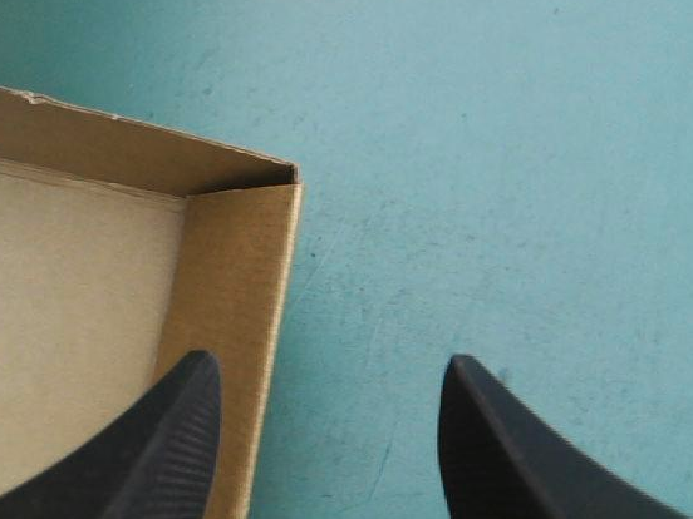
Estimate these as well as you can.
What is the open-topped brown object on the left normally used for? Holding or packing things
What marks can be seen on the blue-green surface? It has faint scratches and small dark specks scattered over it.
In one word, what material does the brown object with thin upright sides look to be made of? Cardboard
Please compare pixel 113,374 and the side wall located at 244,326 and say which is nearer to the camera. For pixel 113,374 versus the side wall located at 244,326, closer to the camera is the side wall located at 244,326.
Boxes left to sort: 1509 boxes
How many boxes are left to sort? There are 1509 boxes left to sort.
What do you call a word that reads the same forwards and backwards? A palindrome
